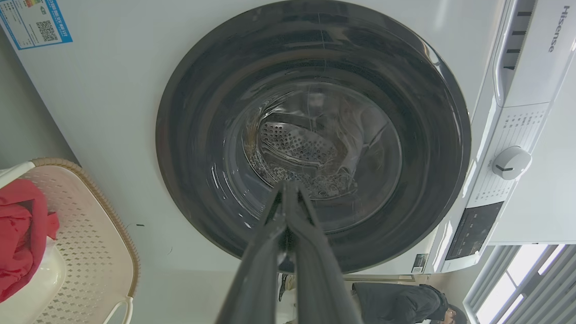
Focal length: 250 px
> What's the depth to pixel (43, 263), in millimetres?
around 408 mm
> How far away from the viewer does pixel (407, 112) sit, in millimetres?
around 350 mm
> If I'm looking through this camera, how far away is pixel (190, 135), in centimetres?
around 39.2 cm
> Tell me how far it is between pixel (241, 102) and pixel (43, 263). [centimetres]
around 45.1 cm
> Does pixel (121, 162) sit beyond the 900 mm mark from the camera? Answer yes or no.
no
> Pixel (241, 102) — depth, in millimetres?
around 386 mm
